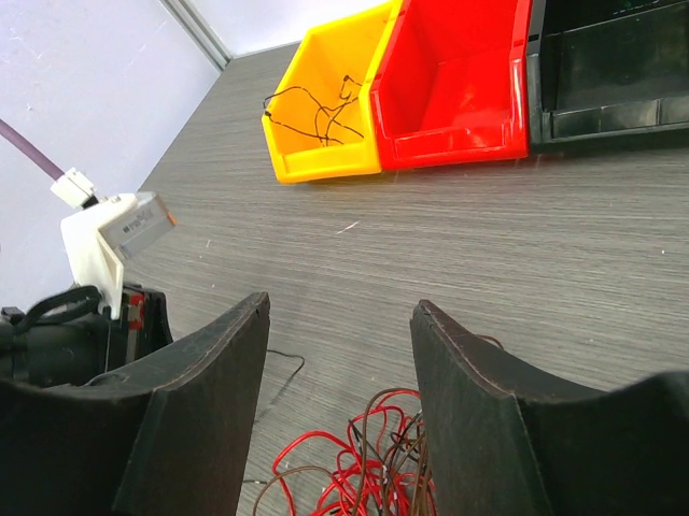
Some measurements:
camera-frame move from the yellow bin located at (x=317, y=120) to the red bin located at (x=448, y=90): 13.3 centimetres to the right, 1.7 centimetres up and 4.2 centimetres back
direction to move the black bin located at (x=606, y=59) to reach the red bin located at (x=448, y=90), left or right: left
